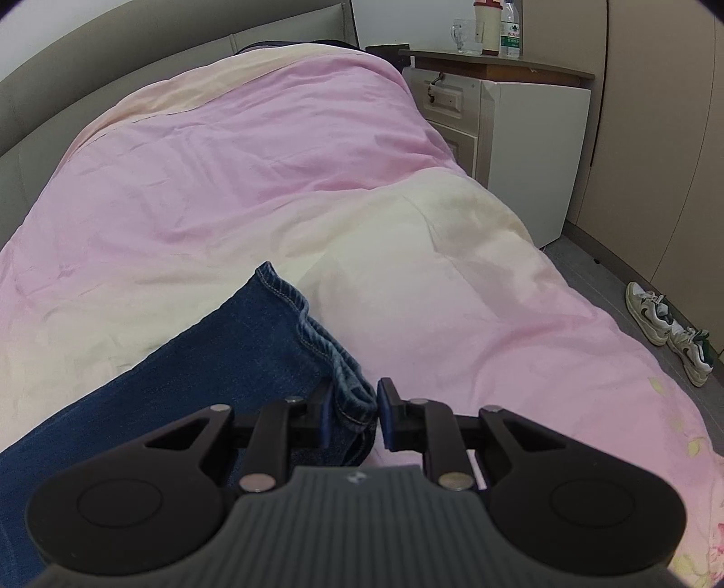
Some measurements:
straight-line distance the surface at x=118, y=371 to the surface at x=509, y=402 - 12.2 inches
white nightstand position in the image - x=512, y=136
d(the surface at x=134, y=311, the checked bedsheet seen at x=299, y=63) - Not in this picture
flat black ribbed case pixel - No flat black ribbed case in this image
